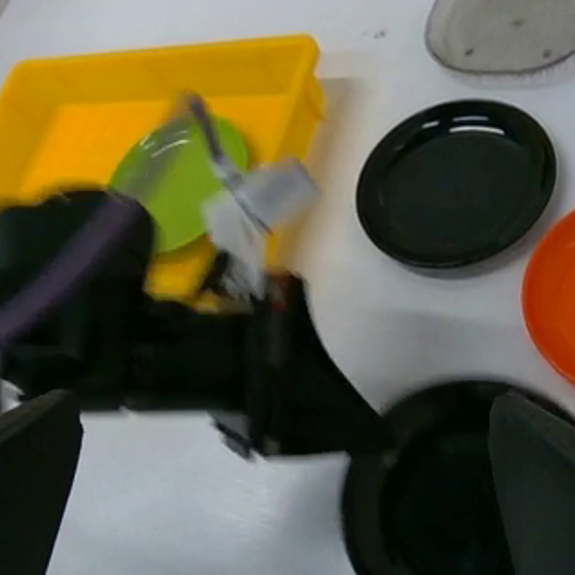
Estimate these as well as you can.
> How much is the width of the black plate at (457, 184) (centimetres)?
Around 14.7 cm.
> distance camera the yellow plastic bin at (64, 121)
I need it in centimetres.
Around 77.9 cm.
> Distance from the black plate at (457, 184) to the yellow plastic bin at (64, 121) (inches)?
Around 18.2 in.
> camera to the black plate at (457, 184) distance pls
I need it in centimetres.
Around 54.4 cm.
